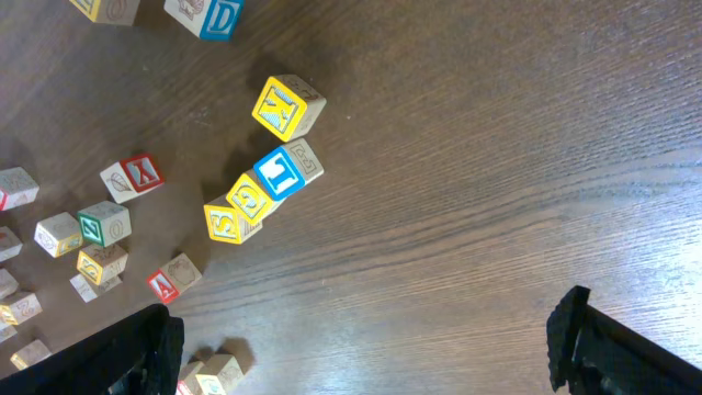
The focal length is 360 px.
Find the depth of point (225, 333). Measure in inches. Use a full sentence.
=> The camera sees point (225, 333) at a depth of 14.5 inches.
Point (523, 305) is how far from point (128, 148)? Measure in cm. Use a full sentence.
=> The estimated distance from point (523, 305) to point (128, 148) is 35.3 centimetres.
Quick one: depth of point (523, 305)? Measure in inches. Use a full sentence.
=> Looking through the camera, point (523, 305) is about 9.6 inches away.
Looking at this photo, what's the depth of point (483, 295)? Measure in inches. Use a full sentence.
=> The camera is separated from point (483, 295) by 9.9 inches.
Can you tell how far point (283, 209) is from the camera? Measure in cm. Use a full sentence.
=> The distance between the lens and point (283, 209) is 28.6 centimetres.
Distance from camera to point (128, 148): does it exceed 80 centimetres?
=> no
